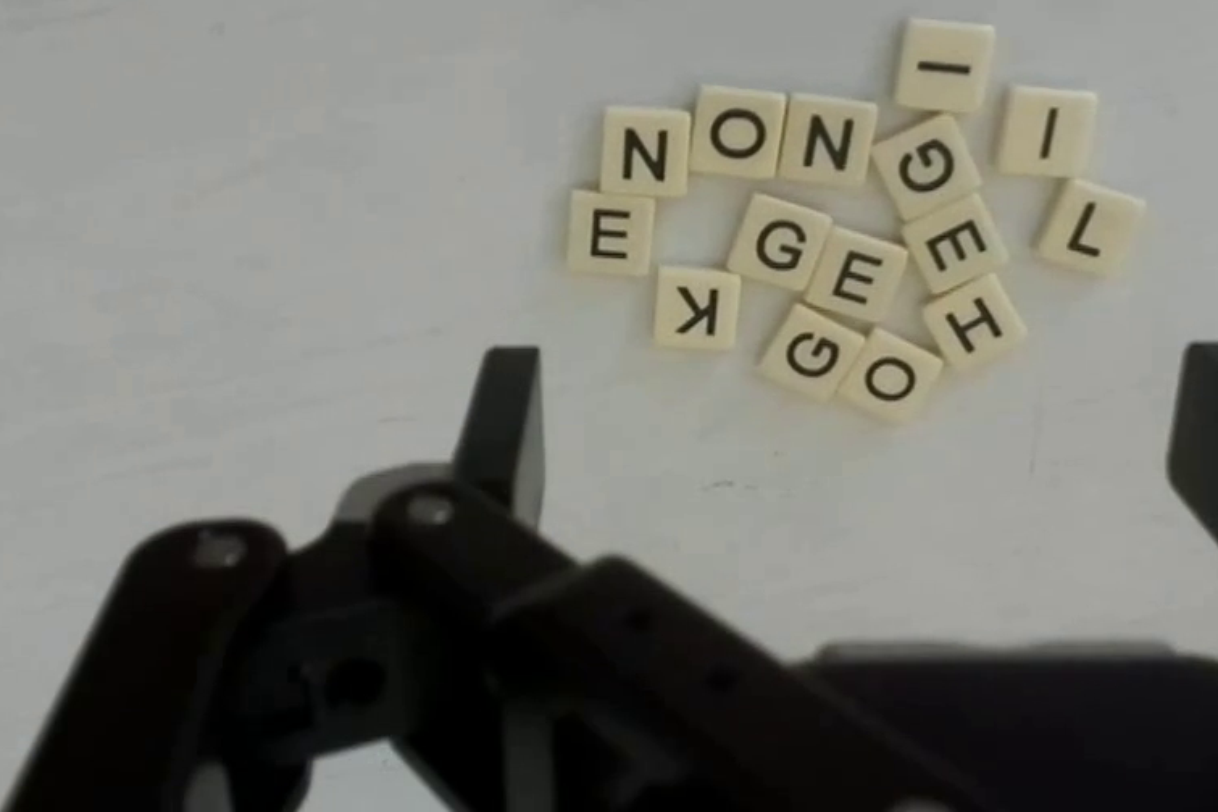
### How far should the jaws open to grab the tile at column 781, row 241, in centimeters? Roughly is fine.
2

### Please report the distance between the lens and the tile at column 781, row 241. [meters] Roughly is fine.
0.26

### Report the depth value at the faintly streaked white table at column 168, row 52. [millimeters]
253

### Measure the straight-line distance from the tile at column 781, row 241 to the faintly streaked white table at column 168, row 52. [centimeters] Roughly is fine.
14

